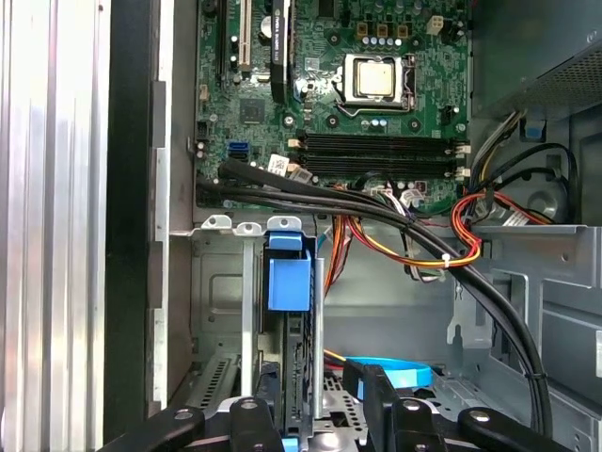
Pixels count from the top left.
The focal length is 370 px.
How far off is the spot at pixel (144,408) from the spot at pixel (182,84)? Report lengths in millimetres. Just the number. 226
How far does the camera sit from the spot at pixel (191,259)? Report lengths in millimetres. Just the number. 331
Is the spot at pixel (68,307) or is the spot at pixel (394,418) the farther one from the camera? spot at pixel (68,307)
